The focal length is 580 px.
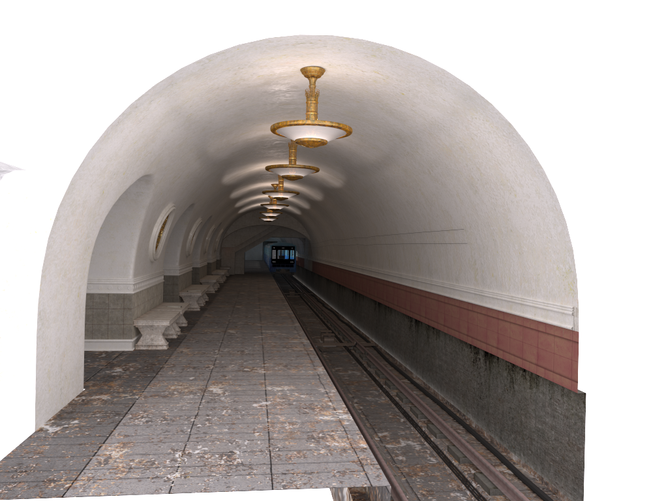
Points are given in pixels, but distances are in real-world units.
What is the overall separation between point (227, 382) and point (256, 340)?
344 cm

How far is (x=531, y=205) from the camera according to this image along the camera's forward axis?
6893 millimetres

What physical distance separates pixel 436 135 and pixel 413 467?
4.56 meters

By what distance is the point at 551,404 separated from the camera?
7077mm

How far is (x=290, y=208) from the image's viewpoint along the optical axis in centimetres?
3007

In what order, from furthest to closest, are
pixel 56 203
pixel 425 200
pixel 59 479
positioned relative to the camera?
pixel 425 200
pixel 56 203
pixel 59 479

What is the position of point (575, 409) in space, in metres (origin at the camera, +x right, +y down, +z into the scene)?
(2.73, 1.81, 6.56)

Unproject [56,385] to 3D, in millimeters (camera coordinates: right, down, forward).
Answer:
(-2960, 1437, 6169)

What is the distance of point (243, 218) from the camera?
34377mm

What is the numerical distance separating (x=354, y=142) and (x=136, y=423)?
6637 mm

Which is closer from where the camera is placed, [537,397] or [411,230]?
[537,397]

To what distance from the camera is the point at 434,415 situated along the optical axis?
922 cm

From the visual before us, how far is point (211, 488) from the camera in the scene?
4.37 metres

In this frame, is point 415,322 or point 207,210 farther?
point 207,210

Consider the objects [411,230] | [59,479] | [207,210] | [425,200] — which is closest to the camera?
[59,479]

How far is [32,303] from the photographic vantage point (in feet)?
23.4

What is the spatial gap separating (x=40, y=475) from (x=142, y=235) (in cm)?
600

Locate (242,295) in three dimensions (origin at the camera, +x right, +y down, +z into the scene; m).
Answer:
(-3.37, 1.64, 21.27)

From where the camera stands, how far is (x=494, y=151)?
6993mm

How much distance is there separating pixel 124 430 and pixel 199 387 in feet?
5.90

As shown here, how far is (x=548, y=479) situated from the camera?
7.11m

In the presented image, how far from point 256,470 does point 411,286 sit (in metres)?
8.61

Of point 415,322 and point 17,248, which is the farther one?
point 415,322
